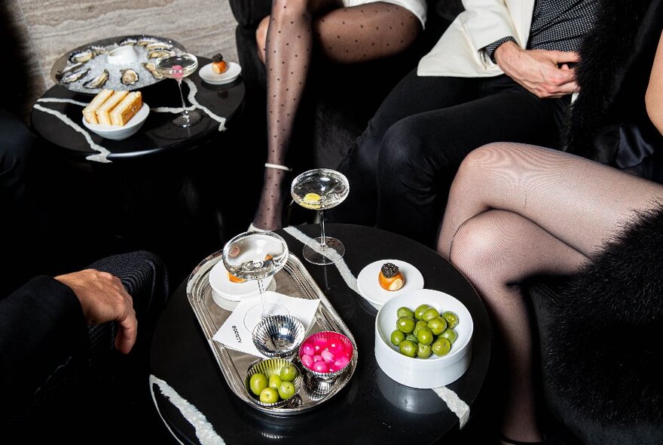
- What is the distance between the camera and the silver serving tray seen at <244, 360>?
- Roughly 1.35 m
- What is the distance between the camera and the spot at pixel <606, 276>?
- Roughly 1.32 m
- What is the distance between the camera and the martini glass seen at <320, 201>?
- Roughly 1.49 m
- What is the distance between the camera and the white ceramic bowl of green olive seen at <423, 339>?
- Roughly 1.29 m
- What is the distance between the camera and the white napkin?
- Roughly 1.38 m
